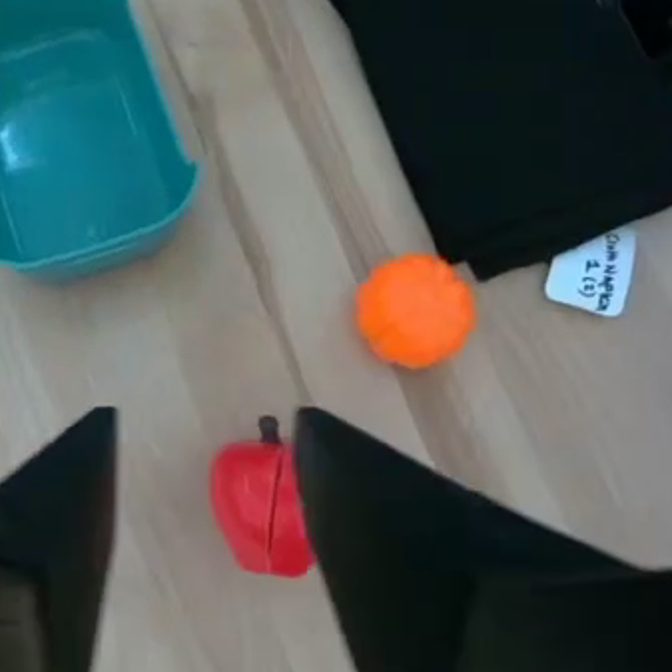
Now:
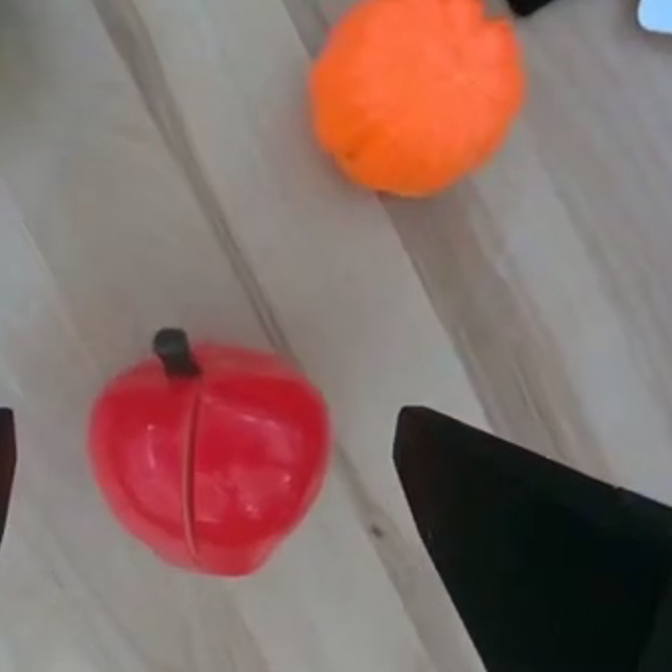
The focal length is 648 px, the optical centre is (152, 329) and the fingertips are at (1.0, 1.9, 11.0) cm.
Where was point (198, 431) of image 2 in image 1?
[280, 476]
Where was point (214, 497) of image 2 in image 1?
[284, 518]
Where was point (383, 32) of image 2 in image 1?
[398, 277]
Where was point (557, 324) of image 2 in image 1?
[500, 462]
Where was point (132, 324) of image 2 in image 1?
[233, 423]
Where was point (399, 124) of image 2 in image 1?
[404, 325]
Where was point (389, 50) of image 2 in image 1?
[400, 286]
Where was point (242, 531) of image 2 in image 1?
[296, 544]
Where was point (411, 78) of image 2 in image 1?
[411, 302]
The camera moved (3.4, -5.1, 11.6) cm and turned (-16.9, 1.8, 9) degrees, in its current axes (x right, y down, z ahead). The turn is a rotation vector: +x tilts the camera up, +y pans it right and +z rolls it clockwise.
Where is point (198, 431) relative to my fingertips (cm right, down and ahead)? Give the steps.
Match in image 1: (280, 476)
Lens distortion: small
With the camera's turn undone = (280, 476) rotated by (16.9, -1.8, -9) degrees = (263, 263)
Shift in y = 263 - 431 = -168 px
Pixels from centre = 263 - 329 = -66 px
Depth = (focal length * move down - pixels from centre * move ahead) / shift = (648 * (-5.1) - (-66) * 11.6) / (-168) = (-3304.8 - (-765.6)) / (-168) = -2539.2 / (-168) = 15.1 cm
Right of the camera = (x - centre x) * depth / focal length = (198 - 152) * 15.1 / 648 = 1.1 cm
Down from the camera = (y - centre y) * depth / focal length = (431 - 329) * 15.1 / 648 = 2.4 cm
Offset = (right, down, depth) - fingertips = (1.1, 2.4, 15.1) - (1.0, 1.9, 11.0) = (0.1, 0.5, 4.1) cm
Between the fingers? no
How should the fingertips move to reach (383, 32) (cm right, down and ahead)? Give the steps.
Match in image 1: (398, 277)
Lens distortion: small, but the point shifts too little to triangulate reliably
Depth ~ 15.2 cm
Right of the camera = (x - centre x) * depth / focal length = (383 - 152) * 15.2 / 648 = 5.4 cm
Down from the camera = (y - centre y) * depth / focal length = (32 - 329) * 15.2 / 648 = -7.0 cm
Offset = (right, down, depth) - fingertips = (5.4, -7.0, 15.2) - (1.0, 1.9, 11.0) = (4.4, -8.9, 4.2) cm
Between the fingers? no
